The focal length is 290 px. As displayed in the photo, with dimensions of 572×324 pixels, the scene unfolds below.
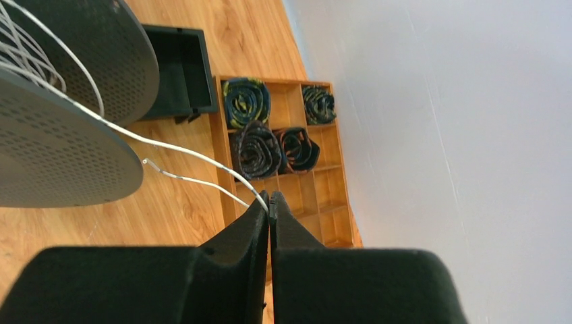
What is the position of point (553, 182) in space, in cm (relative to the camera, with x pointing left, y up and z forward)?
(-36.6, -3.0, 38.9)

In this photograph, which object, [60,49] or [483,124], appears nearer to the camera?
[60,49]

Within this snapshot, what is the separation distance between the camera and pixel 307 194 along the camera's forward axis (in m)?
0.58

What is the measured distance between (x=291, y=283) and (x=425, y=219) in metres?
0.60

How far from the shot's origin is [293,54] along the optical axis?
0.61 meters

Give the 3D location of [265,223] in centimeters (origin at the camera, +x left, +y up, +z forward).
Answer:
(0.6, -2.3, 10.5)

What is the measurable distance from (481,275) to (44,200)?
625mm

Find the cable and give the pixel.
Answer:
[190, 153]

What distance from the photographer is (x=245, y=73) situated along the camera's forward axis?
1.768 feet

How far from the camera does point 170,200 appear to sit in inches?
17.29

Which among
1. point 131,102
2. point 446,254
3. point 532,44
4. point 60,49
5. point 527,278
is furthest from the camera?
point 446,254

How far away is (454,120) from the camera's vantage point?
0.46m

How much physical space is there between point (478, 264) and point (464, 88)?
310 mm

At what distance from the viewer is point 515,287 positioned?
0.47 meters

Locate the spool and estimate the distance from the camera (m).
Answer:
(61, 149), 0.122 m

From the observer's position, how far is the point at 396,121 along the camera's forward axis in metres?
0.53

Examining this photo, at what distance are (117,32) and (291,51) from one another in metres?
0.51

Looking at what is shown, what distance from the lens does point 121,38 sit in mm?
149

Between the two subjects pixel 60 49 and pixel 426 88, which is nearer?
pixel 60 49
